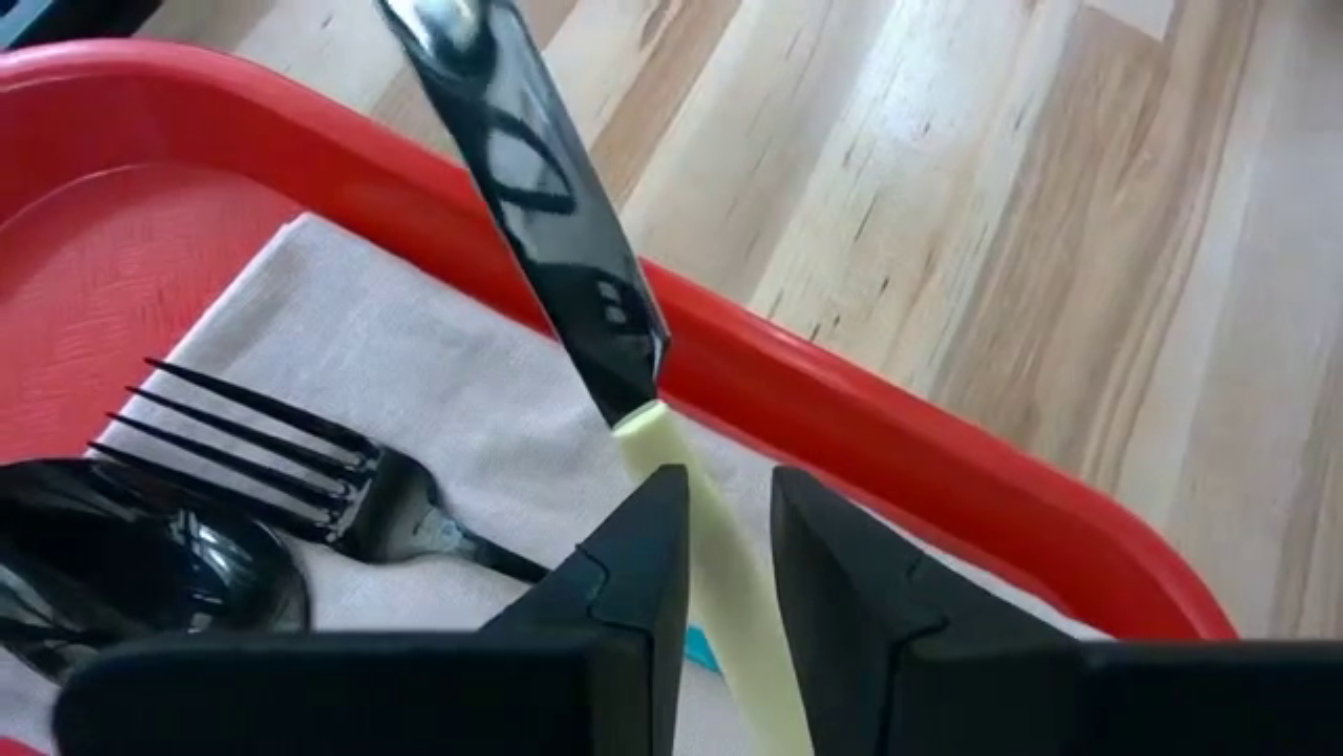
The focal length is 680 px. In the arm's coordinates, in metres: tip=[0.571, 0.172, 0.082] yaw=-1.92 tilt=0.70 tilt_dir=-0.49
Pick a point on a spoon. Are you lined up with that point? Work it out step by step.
Spoon: at (129, 568)
Going straight down, the gripper lands at: (686, 549)
Offset right in the image ≈ -0.112 m
Offset up in the image ≈ -0.009 m
Image right, in the arm's axes = (cos(yaw), sin(yaw)) = (cos(-1.92), sin(-1.92)) = (-0.342, -0.940)
Image up, in the arm's axes = (-sin(yaw), cos(yaw)) = (0.940, -0.342)
Move = offset right × image right + offset up × image up = -0.112 × (-0.342, -0.940) + (-0.009) × (0.940, -0.342) = (0.030, 0.108) m
Goal = tip + move = (0.571, 0.172) + (0.030, 0.108) = (0.601, 0.280) m
Length of the move = √(0.030² + 0.108²) = 0.112 m
Lined up (within 0.02 m)? 0.112 ≥ 0.02, so no
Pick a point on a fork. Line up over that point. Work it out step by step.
Fork: at (391, 511)
Going straight down, the gripper lands at: (686, 549)
Offset right in the image ≈ -0.069 m
Offset up in the image ≈ 0.006 m
Image right, in the arm's axes = (cos(yaw), sin(yaw)) = (cos(-1.92), sin(-1.92)) = (-0.342, -0.940)
Image up, in the arm's axes = (-sin(yaw), cos(yaw)) = (0.940, -0.342)
Move = offset right × image right + offset up × image up = -0.069 × (-0.342, -0.940) + 0.006 × (0.940, -0.342) = (0.029, 0.063) m
Goal = tip + move = (0.571, 0.172) + (0.029, 0.063) = (0.600, 0.235) m
Length of the move = √(0.029² + 0.063²) = 0.069 m
Lined up already (within 0.02 m)? 0.069 ≥ 0.02, so no
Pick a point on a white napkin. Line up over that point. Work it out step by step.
White napkin: at (317, 334)
Going straight down, the gripper lands at: (686, 549)
Offset right in the image ≈ -0.090 m
Offset up in the image ≈ 0.047 m
Image right, in the arm's axes = (cos(yaw), sin(yaw)) = (cos(-1.92), sin(-1.92)) = (-0.342, -0.940)
Image up, in the arm's axes = (-sin(yaw), cos(yaw)) = (0.940, -0.342)
Move = offset right × image right + offset up × image up = -0.090 × (-0.342, -0.940) + 0.047 × (0.940, -0.342) = (0.075, 0.069) m
Goal = tip + move = (0.571, 0.172) + (0.075, 0.069) = (0.646, 0.241) m
Length of the move = √(0.075² + 0.069²) = 0.102 m
Lined up already (within 0.02 m)? 0.102 ≥ 0.02, so no
